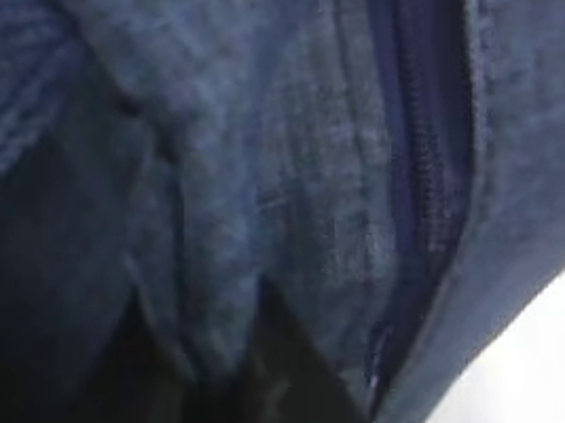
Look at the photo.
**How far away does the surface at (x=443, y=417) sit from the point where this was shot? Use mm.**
About 317 mm from the camera.

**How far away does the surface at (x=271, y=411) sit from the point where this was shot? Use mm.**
About 91 mm from the camera.

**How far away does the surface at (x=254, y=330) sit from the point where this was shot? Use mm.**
About 103 mm from the camera.

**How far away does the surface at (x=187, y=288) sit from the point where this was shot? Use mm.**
About 96 mm from the camera.

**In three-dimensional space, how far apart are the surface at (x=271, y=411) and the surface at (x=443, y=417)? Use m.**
About 0.234 m apart.

